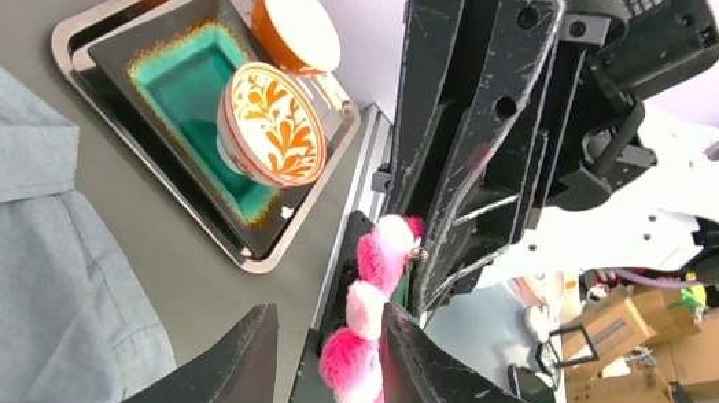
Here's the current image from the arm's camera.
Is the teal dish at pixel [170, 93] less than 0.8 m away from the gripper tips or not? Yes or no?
yes
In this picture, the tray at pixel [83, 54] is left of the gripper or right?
left
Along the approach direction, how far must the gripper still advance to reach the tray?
approximately 0.292 m
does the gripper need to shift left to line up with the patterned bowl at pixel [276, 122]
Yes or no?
yes
